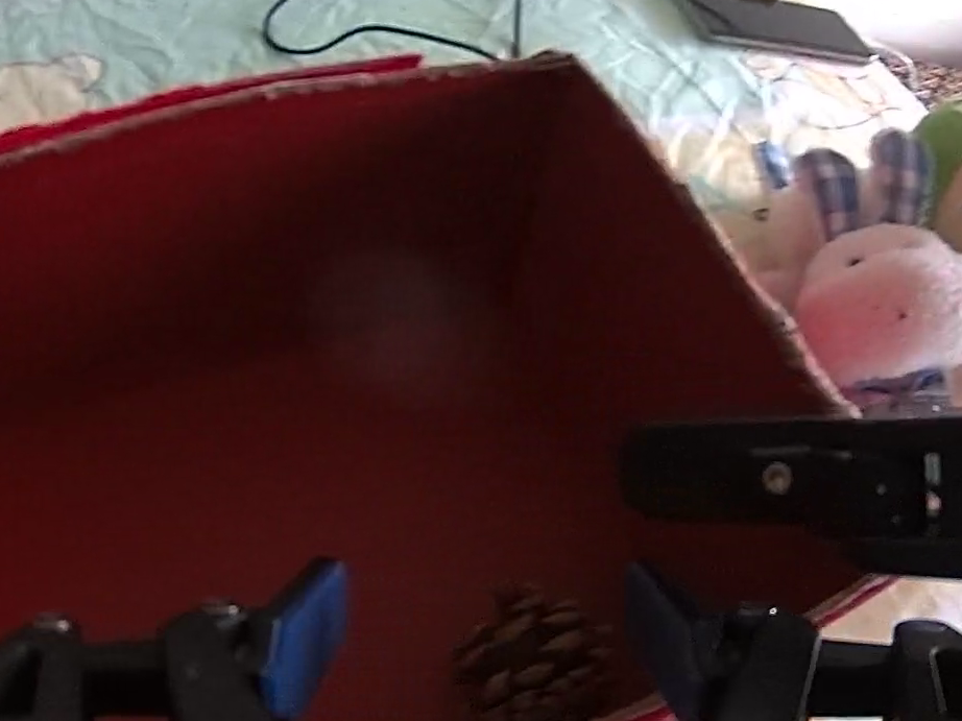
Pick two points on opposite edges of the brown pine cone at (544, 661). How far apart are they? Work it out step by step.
Physical span ≈ 4.8 cm
Edges: (455, 684), (609, 645)
Apparent span = √((609 - 455)² + (684 - 645)²) = 159 px
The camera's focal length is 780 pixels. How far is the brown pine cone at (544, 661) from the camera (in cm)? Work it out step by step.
Distance from the camera = focal length × physical span / apparent span = 780 × 4.8 / 159 = 23.5 cm
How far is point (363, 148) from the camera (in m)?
0.241
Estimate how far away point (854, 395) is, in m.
0.283
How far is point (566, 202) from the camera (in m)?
0.271
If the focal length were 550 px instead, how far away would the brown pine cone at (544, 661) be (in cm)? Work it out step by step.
Distance from the camera = focal length × physical span / apparent span = 550 × 4.8 / 159 = 16.6 cm
